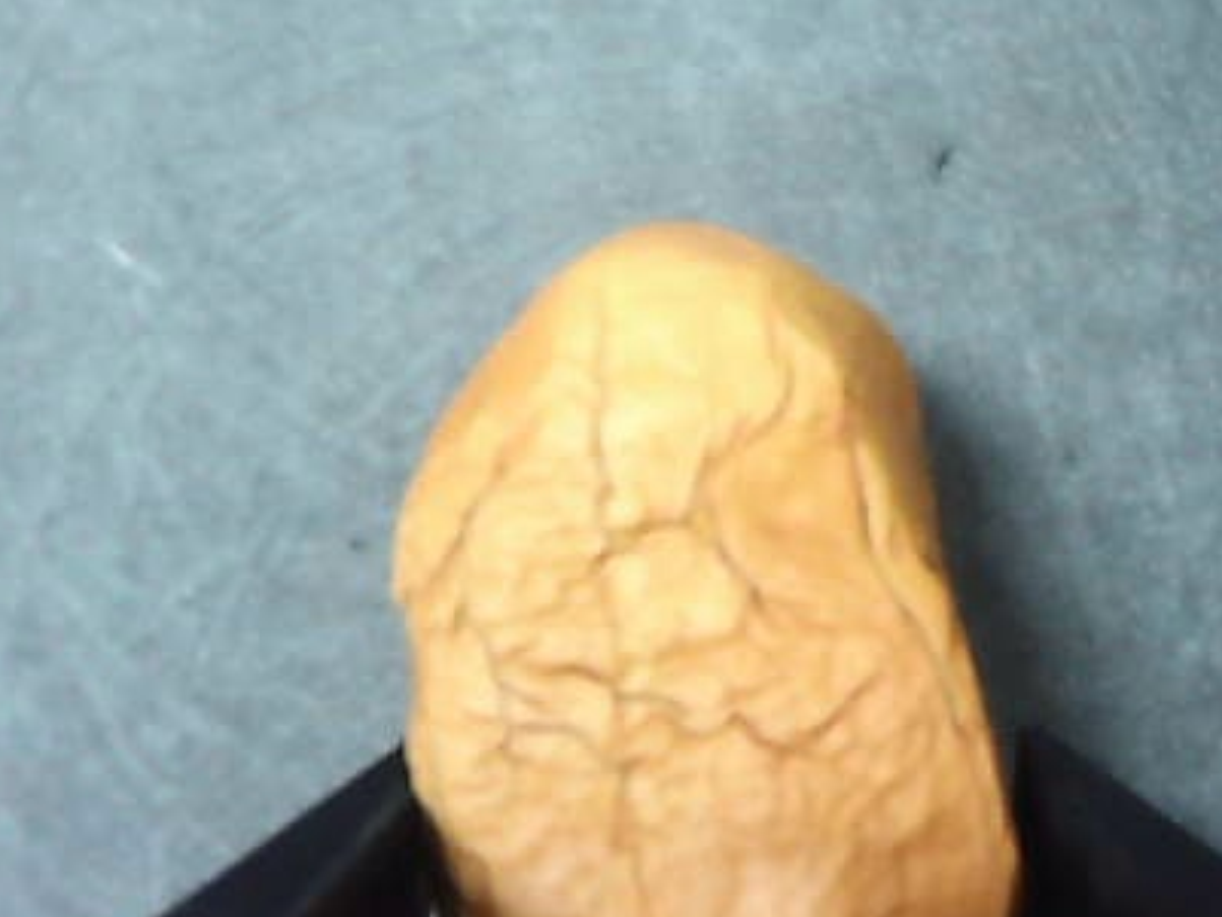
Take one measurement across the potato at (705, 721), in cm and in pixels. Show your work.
True span ~ 4.4 cm
Edge pixels: (411, 781), (976, 666)
Span in pixels = sqrt((976 - 411)**2 + (781 - 666)**2) = 577 px
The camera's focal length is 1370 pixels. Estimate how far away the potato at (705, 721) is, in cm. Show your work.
Depth = focal length * true span / span in pixels = 1370 * 4.4 / 577 = 10.4 cm
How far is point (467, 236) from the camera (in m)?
0.169
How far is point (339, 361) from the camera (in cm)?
16.6
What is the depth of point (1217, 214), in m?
0.162
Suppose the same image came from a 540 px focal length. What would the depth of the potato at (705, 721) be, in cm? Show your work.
Depth = focal length * true span / span in pixels = 540 * 4.4 / 577 = 4.1 cm
